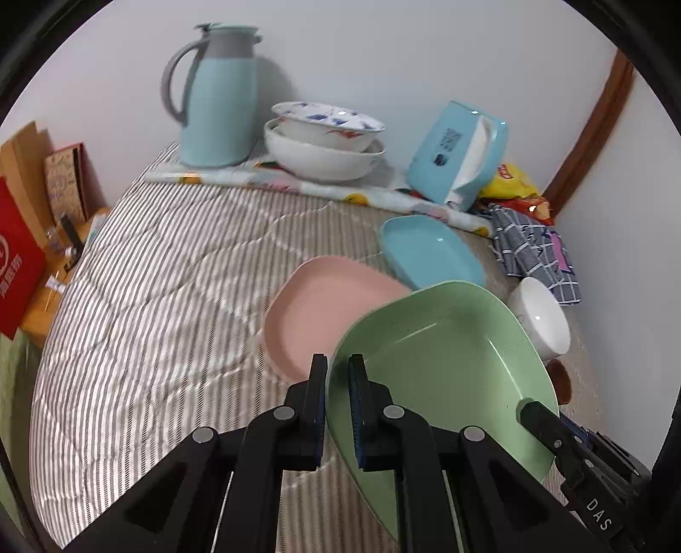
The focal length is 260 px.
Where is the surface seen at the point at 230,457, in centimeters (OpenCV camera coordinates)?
(-3.2, 4.9, 6.4)

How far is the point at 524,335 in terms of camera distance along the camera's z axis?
14.2cm

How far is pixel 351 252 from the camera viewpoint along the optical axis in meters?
0.32

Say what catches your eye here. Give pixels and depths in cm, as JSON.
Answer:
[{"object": "pink plate", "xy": [324, 311], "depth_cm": 25.3}]

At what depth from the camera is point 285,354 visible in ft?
0.72

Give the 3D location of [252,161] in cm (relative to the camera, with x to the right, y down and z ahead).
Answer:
(-14.3, -22.8, 38.8)

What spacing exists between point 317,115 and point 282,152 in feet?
0.54

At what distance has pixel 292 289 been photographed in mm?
242

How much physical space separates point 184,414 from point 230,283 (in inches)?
5.32

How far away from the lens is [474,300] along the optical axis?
0.525ft

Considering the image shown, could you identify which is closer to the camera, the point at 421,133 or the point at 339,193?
the point at 339,193

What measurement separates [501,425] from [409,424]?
11.2cm

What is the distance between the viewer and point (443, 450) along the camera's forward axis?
0.212 feet

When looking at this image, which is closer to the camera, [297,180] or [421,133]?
[297,180]

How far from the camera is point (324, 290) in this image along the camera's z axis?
0.863 feet

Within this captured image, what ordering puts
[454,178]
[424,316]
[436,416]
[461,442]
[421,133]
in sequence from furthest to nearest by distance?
[421,133] > [454,178] > [424,316] > [436,416] > [461,442]

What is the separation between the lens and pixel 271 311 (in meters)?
0.22

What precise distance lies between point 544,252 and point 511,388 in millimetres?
436
